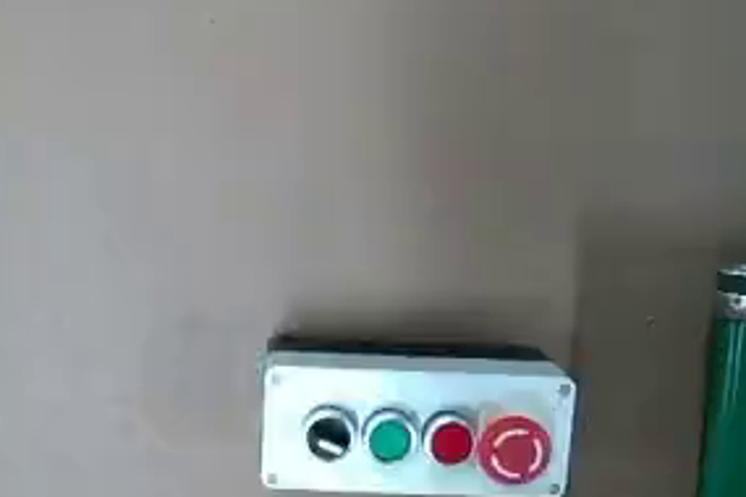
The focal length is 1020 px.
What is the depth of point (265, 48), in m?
0.587
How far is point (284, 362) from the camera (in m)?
0.563
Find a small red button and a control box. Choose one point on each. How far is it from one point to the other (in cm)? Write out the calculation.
Small red button: pixel (514, 448), depth ≈ 54.4 cm
Control box: pixel (461, 422), depth ≈ 55.2 cm
Offset in the image plane ≈ 2.9 cm
Depth offset = 55.2 - 54.4 = 0.8 cm
Total distance = sqrt(offset in the image plane^2 + depth offset^2) = sqrt(2.9^2 + 0.8^2) = 3.0 cm
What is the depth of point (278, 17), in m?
0.584
